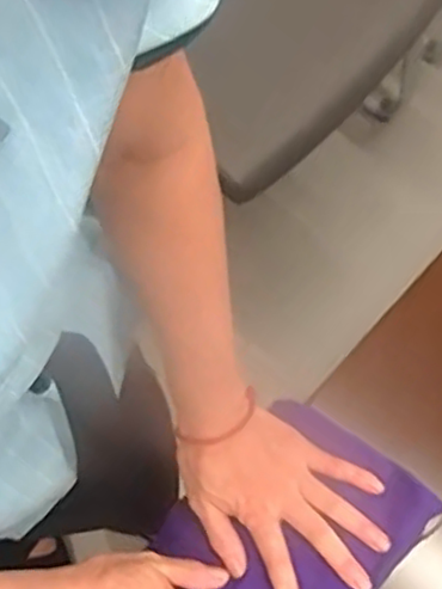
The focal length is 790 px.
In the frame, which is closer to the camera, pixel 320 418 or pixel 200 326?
pixel 200 326

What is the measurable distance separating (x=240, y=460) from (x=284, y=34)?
848mm

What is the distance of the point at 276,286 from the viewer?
1.582 meters

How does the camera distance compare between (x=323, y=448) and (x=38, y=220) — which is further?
(x=323, y=448)

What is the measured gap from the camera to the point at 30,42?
0.244 meters

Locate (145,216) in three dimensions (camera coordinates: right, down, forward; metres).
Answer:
(-0.044, -0.043, 0.463)

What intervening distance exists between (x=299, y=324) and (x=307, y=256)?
134 millimetres

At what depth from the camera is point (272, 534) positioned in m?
0.572

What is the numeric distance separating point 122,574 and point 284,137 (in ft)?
2.876

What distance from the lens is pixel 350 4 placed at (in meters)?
1.217

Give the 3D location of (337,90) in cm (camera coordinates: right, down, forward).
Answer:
(17.5, -30.3, 125.2)

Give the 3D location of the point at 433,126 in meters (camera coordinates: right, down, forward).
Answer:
(0.405, -0.316, 1.585)

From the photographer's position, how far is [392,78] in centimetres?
160.3

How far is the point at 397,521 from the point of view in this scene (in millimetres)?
581

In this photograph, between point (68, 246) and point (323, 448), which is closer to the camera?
point (68, 246)

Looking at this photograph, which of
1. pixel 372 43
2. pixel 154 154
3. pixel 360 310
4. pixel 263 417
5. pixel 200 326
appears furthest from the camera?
pixel 360 310

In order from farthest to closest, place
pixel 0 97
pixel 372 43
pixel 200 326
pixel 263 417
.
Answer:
pixel 372 43 > pixel 263 417 > pixel 200 326 > pixel 0 97

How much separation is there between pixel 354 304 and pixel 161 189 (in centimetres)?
114.5

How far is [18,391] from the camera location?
1.296ft

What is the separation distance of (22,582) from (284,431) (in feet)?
0.736

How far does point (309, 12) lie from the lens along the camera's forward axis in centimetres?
123.7

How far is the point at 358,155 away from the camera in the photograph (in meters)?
1.574

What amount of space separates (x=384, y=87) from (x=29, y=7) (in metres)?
1.446
